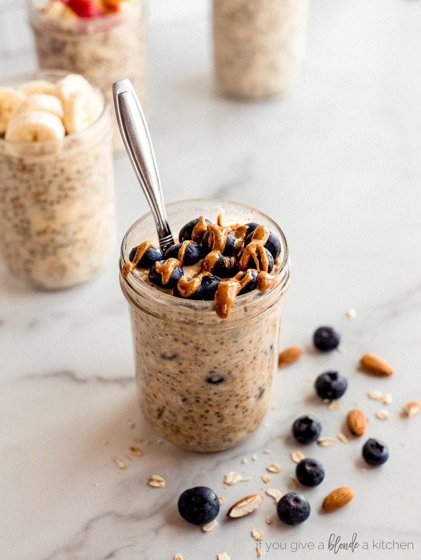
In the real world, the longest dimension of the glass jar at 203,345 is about 13 cm.
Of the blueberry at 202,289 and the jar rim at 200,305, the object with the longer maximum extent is the jar rim.
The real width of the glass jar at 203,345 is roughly 7 cm.
